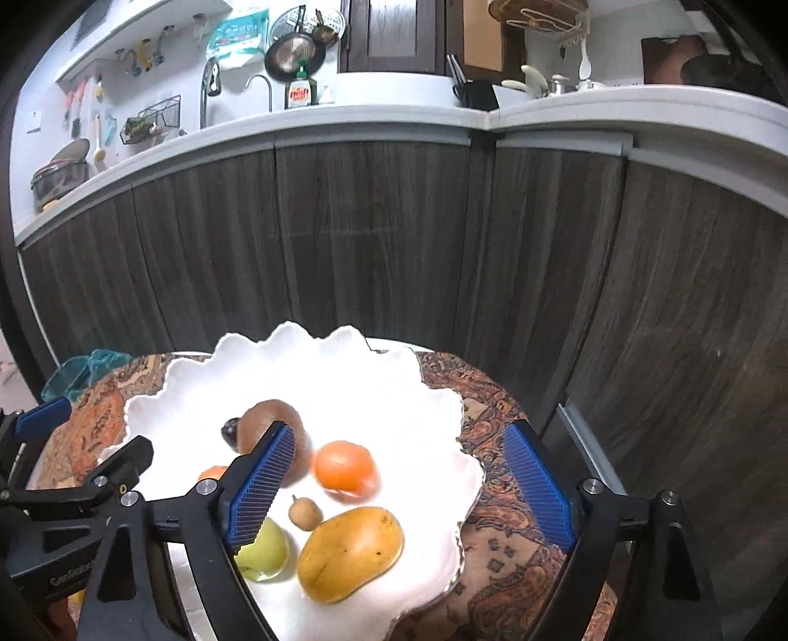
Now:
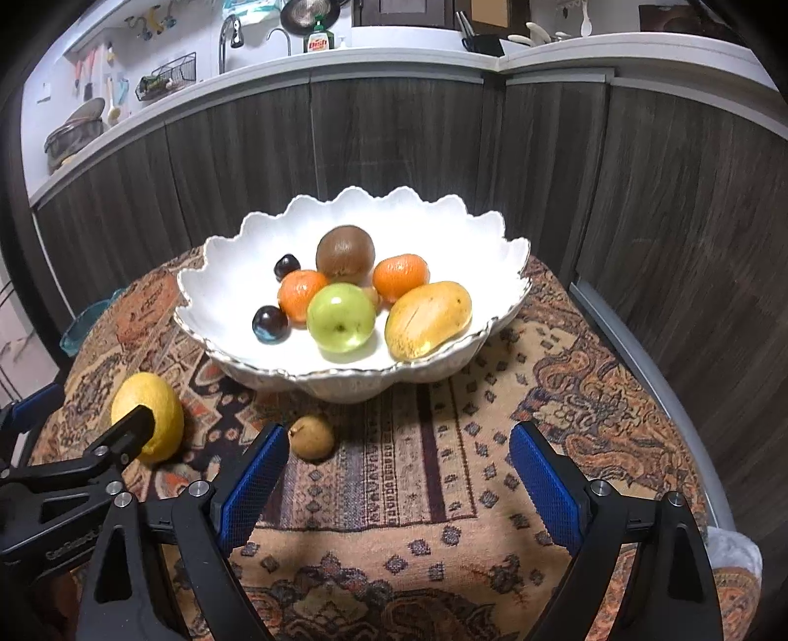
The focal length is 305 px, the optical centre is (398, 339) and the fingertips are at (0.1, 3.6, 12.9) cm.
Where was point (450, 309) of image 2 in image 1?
[367, 565]
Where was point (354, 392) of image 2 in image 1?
out of view
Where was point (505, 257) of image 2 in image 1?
[457, 473]
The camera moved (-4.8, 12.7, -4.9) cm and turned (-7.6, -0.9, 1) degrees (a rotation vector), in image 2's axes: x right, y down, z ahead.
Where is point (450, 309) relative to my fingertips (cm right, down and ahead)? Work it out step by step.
Match in image 1: (367, 565)
Lens distortion: too large to triangulate
Depth ~ 20.1 cm
Right of the camera = (x - centre x) * depth / focal length = (450 - 398) * 20.1 / 305 = 3.4 cm
Down from the camera = (y - centre y) * depth / focal length = (309 - 339) * 20.1 / 305 = -2.0 cm
Offset = (right, down, depth) - fingertips = (3.4, -2.0, 20.1) - (0.1, 3.6, 12.9) = (3.3, -5.6, 7.2) cm
If I closed now, would that point be between the fingertips? no
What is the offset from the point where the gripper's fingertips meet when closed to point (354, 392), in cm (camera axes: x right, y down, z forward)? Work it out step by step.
Match in image 1: out of view, so can't triangulate
Depth ~ 14.2 cm
Right of the camera = (x - centre x) * depth / focal length = (354 - 398) * 14.2 / 305 = -2.0 cm
Down from the camera = (y - centre y) * depth / focal length = (392 - 339) * 14.2 / 305 = 2.5 cm
Offset = (right, down, depth) - fingertips = (-2.0, 2.5, 14.2) - (0.1, 3.6, 12.9) = (-2.1, -1.1, 1.3) cm
If I closed now, would that point be between the fingertips? no
